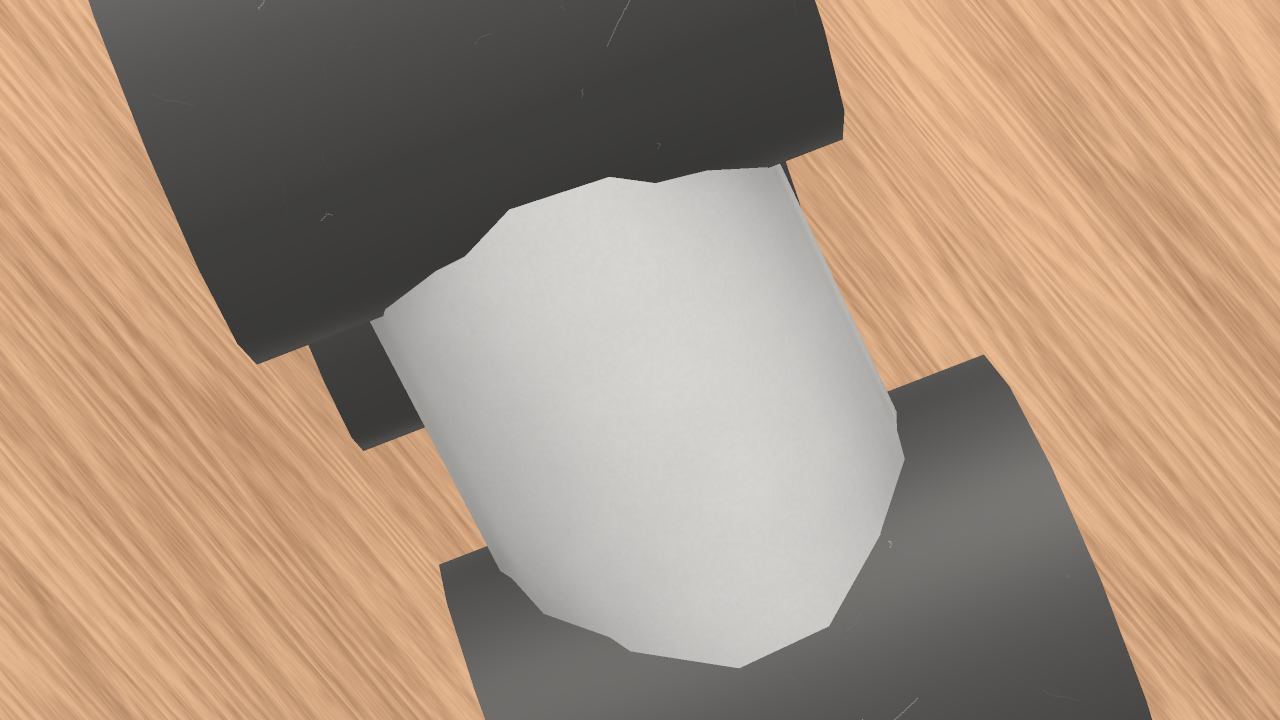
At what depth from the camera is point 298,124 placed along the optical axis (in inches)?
21.04

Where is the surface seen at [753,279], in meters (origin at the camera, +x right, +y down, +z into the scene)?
(0.018, -0.013, 0.571)

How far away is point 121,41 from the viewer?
531mm

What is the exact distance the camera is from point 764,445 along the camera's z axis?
1.884 feet

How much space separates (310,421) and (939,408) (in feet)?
1.079

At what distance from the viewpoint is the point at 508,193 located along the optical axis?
55.1 centimetres

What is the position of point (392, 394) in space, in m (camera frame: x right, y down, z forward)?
(-0.049, 0.007, 0.725)

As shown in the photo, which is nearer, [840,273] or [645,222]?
[645,222]

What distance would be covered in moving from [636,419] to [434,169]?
0.054 m

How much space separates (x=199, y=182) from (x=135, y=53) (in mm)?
21

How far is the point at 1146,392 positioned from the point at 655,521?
364 millimetres

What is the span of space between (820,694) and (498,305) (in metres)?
0.081

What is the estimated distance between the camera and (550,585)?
1.933 feet

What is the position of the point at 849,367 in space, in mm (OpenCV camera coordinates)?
(34, 1, 589)

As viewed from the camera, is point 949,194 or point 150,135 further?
point 949,194

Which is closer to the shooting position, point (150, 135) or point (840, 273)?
point (150, 135)

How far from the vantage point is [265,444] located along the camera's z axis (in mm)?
907

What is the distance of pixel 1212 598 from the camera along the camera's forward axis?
0.920 meters

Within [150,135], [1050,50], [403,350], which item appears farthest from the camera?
[1050,50]

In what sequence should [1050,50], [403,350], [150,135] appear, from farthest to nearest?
1. [1050,50]
2. [403,350]
3. [150,135]

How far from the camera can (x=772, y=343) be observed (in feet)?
1.882

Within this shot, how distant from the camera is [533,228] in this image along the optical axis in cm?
55.5

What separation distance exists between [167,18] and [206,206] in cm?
2.8
